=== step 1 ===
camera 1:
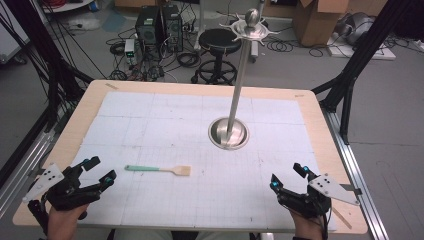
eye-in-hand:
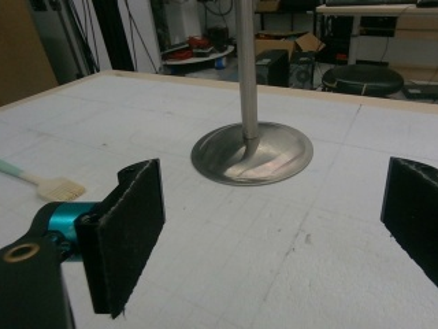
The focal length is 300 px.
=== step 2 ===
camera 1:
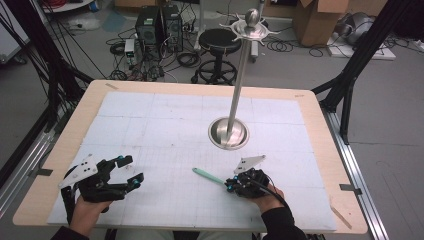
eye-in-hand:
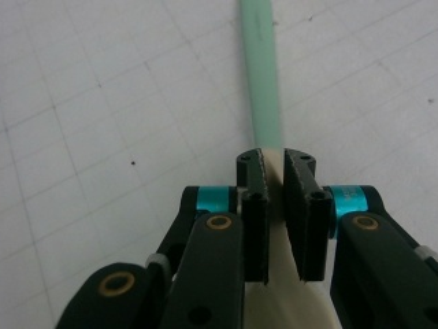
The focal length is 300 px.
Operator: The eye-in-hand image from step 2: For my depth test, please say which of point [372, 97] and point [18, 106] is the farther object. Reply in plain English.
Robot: Farther: point [18, 106]
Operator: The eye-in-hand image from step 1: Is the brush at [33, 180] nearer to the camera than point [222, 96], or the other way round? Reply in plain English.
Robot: The brush at [33, 180] is in front.
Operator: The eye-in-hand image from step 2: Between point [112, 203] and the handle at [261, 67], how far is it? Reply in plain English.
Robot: Approximately 89 mm.
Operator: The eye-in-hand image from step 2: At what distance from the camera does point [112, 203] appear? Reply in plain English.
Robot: Its depth is about 125 mm.
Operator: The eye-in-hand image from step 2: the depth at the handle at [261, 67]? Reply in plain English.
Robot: About 137 mm from the camera.
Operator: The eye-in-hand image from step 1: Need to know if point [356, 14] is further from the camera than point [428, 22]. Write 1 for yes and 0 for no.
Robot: 0
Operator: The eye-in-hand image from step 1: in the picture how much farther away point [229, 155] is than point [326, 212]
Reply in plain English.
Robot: It's 86 mm deeper.
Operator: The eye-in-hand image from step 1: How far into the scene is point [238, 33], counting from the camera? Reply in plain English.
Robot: Depth: 288 mm.
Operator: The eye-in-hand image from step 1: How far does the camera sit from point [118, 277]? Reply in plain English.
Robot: Somewhere near 70 mm.
